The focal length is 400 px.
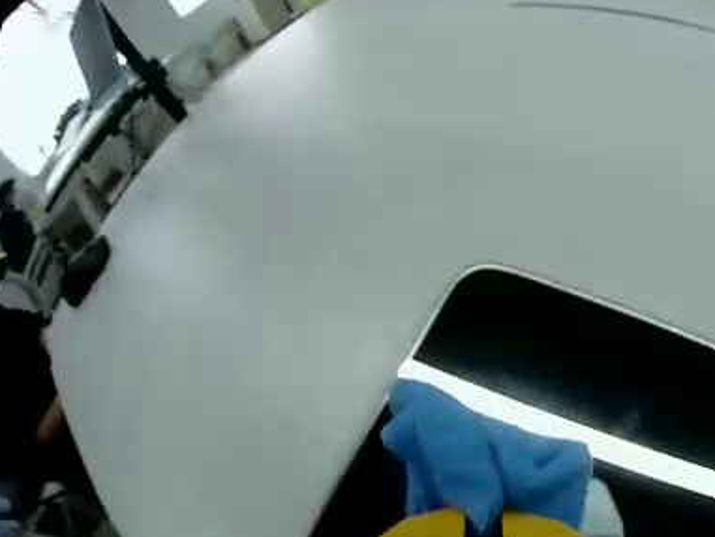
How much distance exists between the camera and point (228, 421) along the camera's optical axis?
0.196m

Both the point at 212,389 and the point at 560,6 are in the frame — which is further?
the point at 560,6

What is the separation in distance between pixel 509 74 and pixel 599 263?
18.8 cm

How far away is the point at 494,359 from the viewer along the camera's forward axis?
0.472ft

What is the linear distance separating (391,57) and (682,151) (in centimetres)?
28.5

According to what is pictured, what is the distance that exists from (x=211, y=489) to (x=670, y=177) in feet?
0.971

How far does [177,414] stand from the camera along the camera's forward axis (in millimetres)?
219

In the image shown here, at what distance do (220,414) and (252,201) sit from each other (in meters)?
0.162

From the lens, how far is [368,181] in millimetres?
248

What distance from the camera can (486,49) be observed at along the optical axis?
301 millimetres

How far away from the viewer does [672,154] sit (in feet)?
0.539

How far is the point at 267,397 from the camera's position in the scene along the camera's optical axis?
19.1cm

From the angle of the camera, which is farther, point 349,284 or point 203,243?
point 203,243

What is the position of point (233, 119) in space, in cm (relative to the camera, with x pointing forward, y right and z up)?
(45.0, -16.0, 18.4)

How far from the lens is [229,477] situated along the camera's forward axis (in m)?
0.176

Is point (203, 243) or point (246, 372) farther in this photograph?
point (203, 243)

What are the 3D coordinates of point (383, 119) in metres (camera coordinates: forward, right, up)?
(0.287, 0.015, 0.113)

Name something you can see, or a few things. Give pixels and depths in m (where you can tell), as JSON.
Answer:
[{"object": "rectangular mirror", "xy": [687, 419]}, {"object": "blue cleaning cloth", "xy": [477, 459], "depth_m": 0.099}, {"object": "round white table", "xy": [631, 138], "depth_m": 0.182}]
